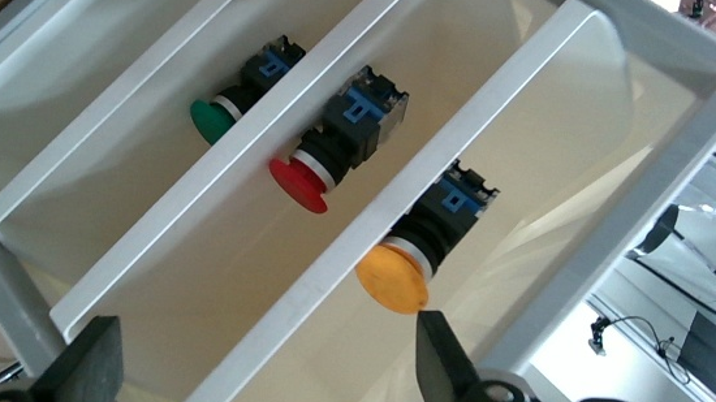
Operator: What left-right and up-down translation of the end effector aligns it with the outermost drawer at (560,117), leaving depth alone? Measure in mm. Leave out the unit. Use signs: + is left and up.
Robot: -152, 61
Operator: Left/right offset of the red button at (302,184) with respect to the end effector? Measure in mm. Leave out the unit. Count left as positive.
Robot: -10
Operator: up/down in my cam frame to face the green button at (216,117)
Robot: up
Operator: How far should the fingers shift up or down, in the wrist frame, to be in line with the red button at (302,184)? Measure in mm. Leave out the unit. Count up as positive.
Robot: 27
Operator: What is the depth gap between the gripper fingertips and the outermost drawer, along the approach direction only? Measure in mm. Leave out the unit.
Robot: 119
Operator: How big is the gap between the gripper tips and the orange button at (395,279)? Measure in mm. Leave out the unit.
Robot: 96
Operator: Does the green button at (216,117) lie left or right of the jaws?
Robot: left
